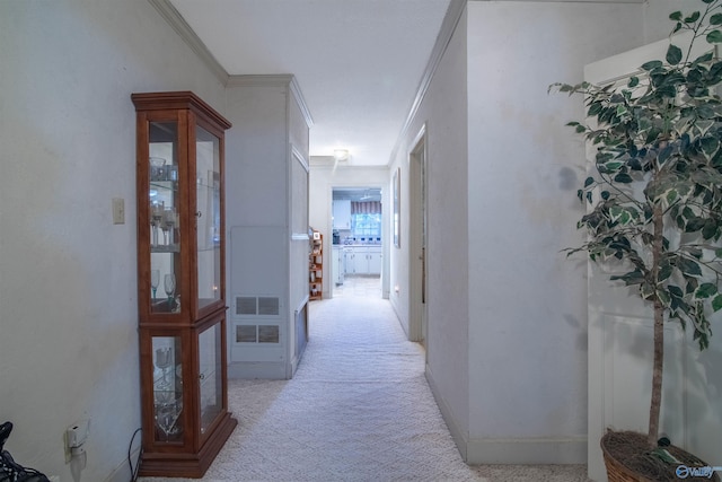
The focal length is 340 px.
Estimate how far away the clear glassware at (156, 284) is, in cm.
172.3
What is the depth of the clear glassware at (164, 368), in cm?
176.5
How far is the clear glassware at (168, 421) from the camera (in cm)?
175.8
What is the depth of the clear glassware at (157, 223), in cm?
172.1
